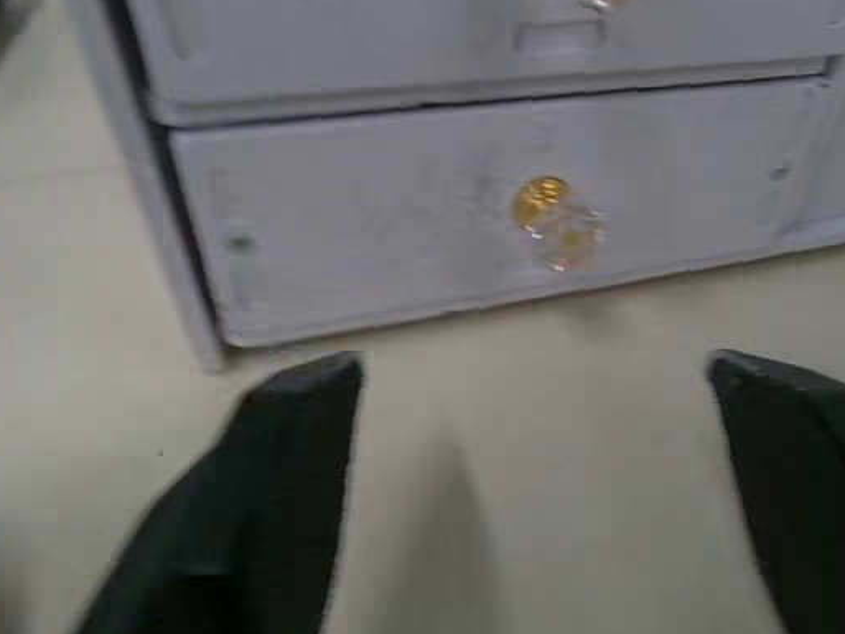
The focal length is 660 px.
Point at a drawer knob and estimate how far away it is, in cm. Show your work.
Pixel: (565, 229)
Edge pixels: (535, 250), (581, 201)
Apparent span = sqrt((581 - 535)^2 + (250 - 201)^2) = 67 px
Actual span: about 1.6 cm
Depth = focal length * actual span / apparent span = 660 * 1.6 / 67 = 15.8 cm
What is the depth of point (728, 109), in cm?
14.9
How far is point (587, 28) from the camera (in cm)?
12.5
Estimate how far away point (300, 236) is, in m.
0.136
